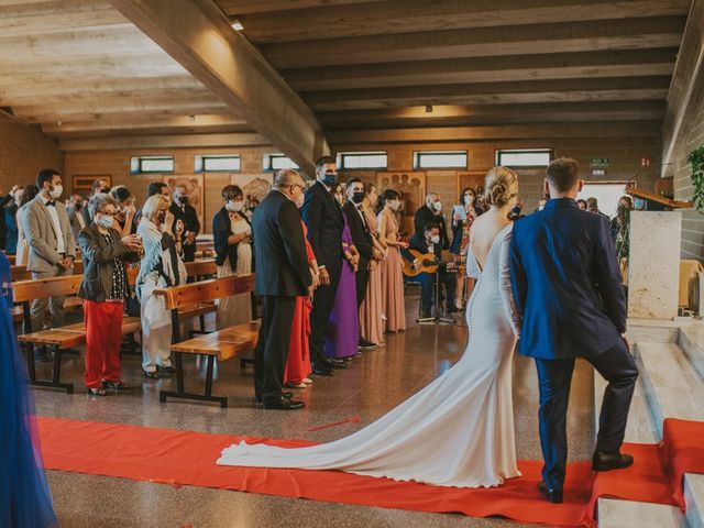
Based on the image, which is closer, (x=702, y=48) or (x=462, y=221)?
(x=702, y=48)

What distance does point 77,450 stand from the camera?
402 cm

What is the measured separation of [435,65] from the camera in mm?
11273

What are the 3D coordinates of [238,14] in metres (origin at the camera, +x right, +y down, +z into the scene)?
(-1.61, -3.51, 9.97)

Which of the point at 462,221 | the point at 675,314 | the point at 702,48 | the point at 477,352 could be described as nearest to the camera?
the point at 477,352

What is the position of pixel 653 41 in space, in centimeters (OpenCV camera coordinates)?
(411, -303, 961)

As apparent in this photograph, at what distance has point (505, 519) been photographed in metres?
3.10

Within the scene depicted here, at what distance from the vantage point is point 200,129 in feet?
50.8

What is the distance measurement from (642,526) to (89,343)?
4060 mm

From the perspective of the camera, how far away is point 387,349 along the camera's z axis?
7.30m

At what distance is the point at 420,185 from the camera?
14805mm

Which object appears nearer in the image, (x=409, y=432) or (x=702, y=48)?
(x=409, y=432)

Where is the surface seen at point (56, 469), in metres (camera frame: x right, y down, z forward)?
(-1.56, 1.08, 3.72)

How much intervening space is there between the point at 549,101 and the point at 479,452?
1016 cm

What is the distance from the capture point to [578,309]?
10.0 feet

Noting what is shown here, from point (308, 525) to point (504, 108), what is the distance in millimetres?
11145

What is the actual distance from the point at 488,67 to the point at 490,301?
27.6 ft

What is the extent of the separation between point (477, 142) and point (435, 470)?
11.6 meters

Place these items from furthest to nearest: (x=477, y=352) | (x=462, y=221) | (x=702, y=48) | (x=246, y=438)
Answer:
(x=462, y=221)
(x=702, y=48)
(x=246, y=438)
(x=477, y=352)

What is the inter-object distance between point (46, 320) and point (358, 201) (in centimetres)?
396

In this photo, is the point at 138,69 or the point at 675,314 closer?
the point at 675,314

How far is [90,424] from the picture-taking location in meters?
4.54

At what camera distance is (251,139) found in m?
15.4
